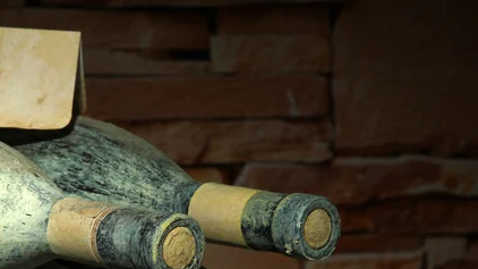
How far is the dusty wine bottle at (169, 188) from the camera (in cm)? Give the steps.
Opposite edges: (14, 146), (330, 255)
Physical size ~ 15.7 cm
Apparent size = sqrt((330 - 14)**2 + (255 - 146)**2) = 334 px
Focal length ~ 1860 px
Distance from the camera = focal length * physical size / apparent size = 1860 * 15.7 / 334 = 87.4 cm
